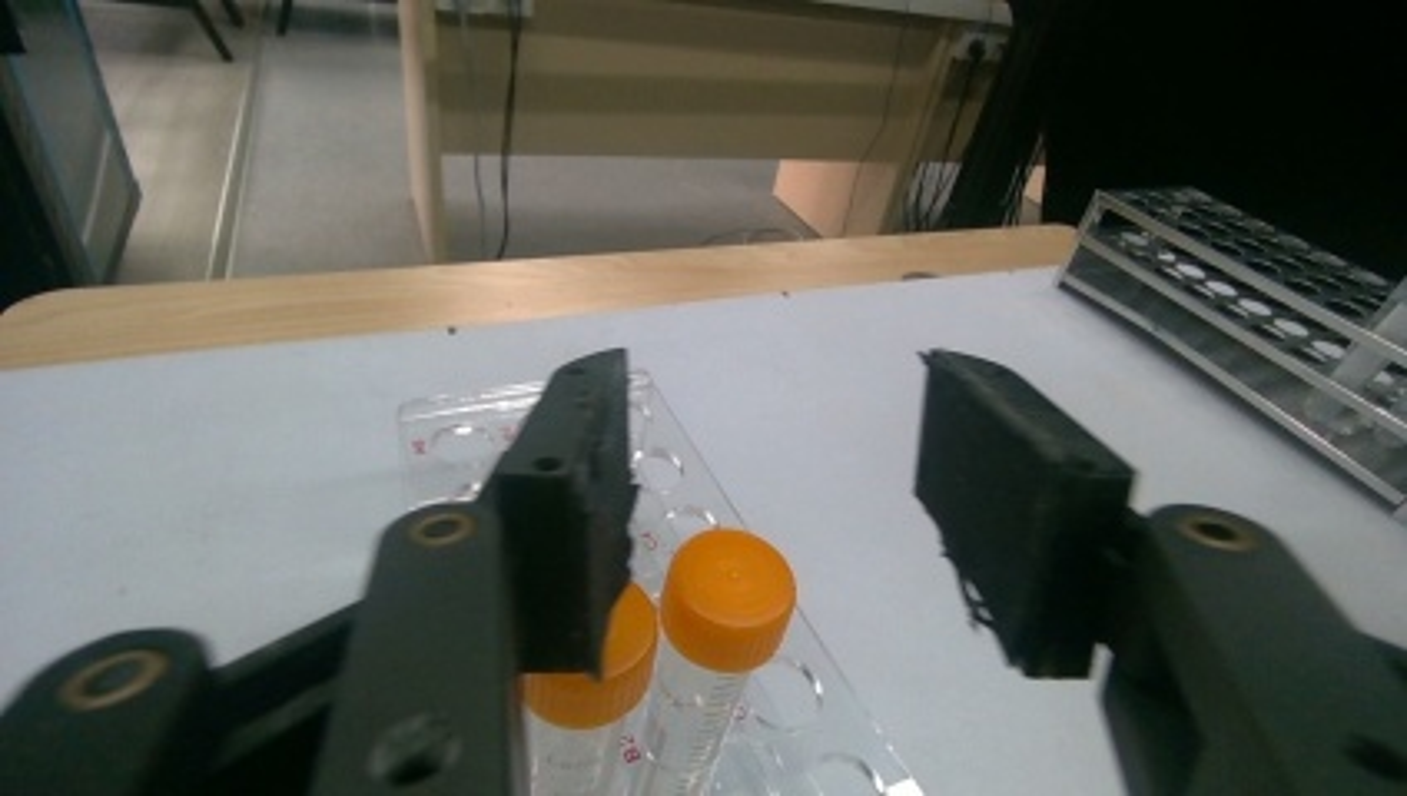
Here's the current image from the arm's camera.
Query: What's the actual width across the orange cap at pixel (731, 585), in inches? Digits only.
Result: 0.8
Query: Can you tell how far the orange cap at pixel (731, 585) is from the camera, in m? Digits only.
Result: 0.112
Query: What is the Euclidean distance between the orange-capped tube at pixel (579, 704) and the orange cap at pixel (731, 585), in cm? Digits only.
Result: 3.0
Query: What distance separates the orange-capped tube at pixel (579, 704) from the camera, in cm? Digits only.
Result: 9.4
